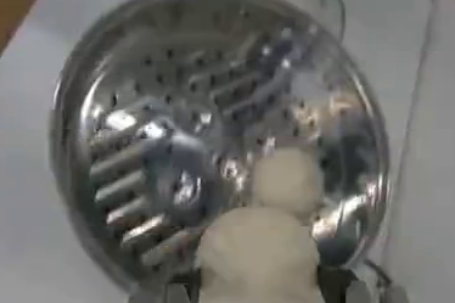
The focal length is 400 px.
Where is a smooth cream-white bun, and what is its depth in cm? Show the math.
Location: (286, 186)
Edges: (255, 169), (322, 191)
Size in the image = √((322 - 255)² + (191 - 169)²) = 71 px
Physical size ≈ 6.8 cm
Depth = focal length · physical size / size in the image = 400 · 6.8 / 71 = 38.3 cm
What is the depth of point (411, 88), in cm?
69.0
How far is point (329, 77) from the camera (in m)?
0.407
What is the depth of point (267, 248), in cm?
19.8
